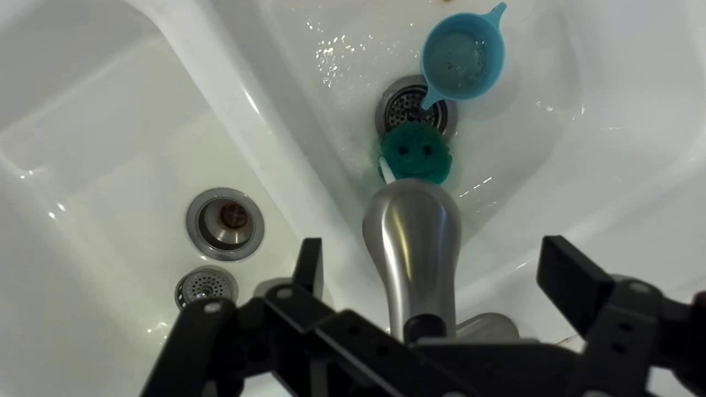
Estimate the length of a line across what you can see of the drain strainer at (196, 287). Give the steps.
Actual span ≈ 8.5 cm
Edges: (174, 291), (234, 281)
Span in the image = √((234 − 174)² + (291 − 281)²) = 61 px
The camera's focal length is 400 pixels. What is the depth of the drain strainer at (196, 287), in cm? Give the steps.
Depth = focal length × actual span / span in the image = 400 × 8.5 / 61 = 55.7 cm
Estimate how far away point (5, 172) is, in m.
0.54
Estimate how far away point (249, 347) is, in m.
0.11
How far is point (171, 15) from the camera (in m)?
0.36
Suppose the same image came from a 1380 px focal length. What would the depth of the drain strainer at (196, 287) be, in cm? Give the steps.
Depth = focal length × actual span / span in the image = 1380 × 8.5 / 61 = 192.3 cm
